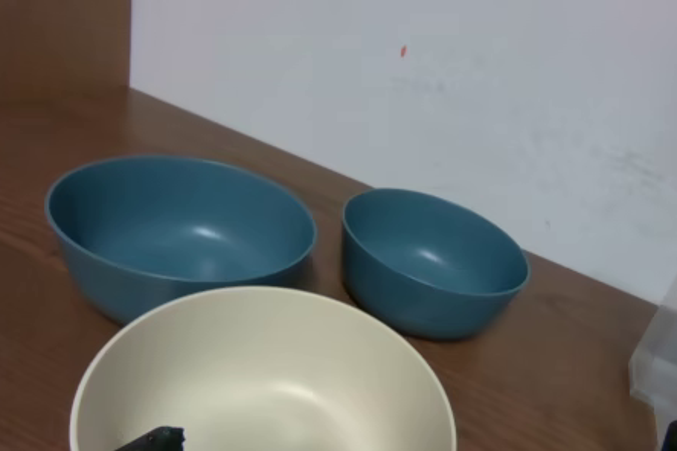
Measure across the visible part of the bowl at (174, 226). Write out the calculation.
True span ≈ 16.4 cm
Edges: (63, 253), (297, 199)
Apparent span = √((297 - 63)² + (253 - 199)²) = 240 px
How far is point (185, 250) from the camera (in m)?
0.404
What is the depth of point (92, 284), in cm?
28.7
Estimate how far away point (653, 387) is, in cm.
41.2
